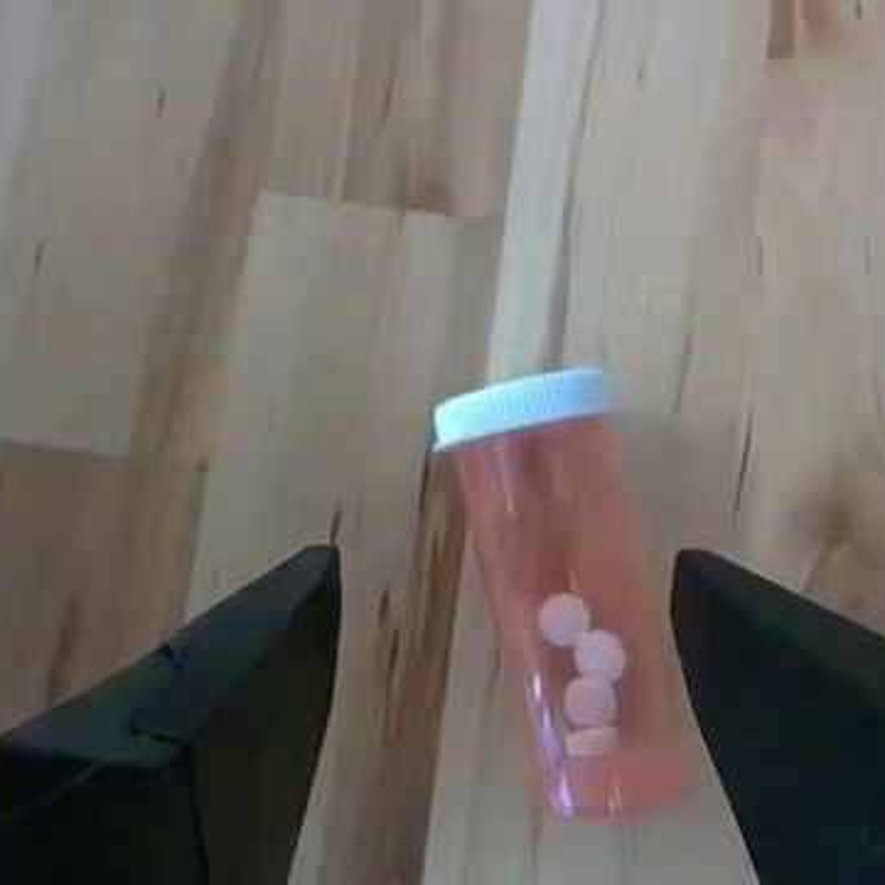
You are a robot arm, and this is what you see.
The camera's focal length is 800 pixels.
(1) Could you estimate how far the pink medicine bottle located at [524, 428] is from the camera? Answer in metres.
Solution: Roughly 0.122 m
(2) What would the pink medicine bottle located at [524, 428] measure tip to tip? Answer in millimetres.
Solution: Roughly 71 mm
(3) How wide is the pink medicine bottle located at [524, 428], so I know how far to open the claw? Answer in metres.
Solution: Roughly 0.026 m
